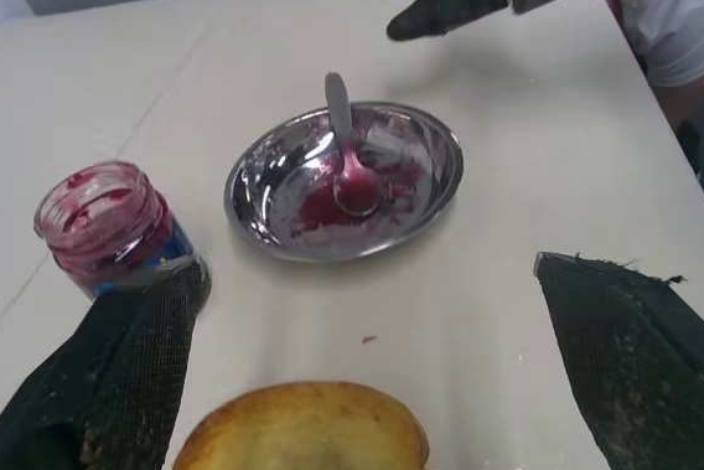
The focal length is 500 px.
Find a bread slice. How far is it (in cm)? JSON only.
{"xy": [305, 461], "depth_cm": 18.1}
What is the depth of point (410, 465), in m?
0.172
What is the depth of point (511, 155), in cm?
29.9
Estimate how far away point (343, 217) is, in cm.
28.7
